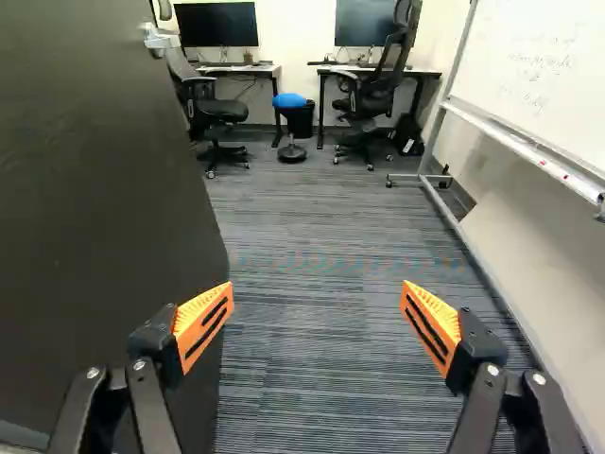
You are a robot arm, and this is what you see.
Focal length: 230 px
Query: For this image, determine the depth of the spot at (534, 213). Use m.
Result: ~1.014 meters
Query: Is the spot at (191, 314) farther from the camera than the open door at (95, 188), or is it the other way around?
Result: the open door at (95, 188)
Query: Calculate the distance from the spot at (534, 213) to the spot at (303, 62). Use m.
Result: ~2.764 meters
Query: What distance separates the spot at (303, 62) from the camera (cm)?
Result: ~263.7 centimeters
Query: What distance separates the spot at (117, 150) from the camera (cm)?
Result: ~42.1 centimeters
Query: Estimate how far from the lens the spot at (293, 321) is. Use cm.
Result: ~106.3 centimeters
